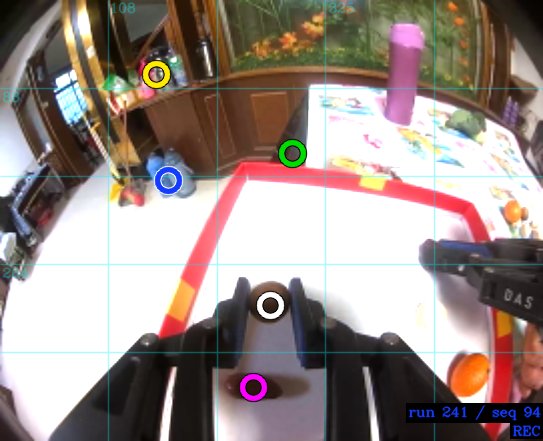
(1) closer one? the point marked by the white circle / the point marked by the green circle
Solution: The point marked by the white circle
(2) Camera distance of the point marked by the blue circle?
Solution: ~1403 millimetres
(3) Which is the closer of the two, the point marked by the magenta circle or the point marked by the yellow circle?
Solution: The point marked by the magenta circle
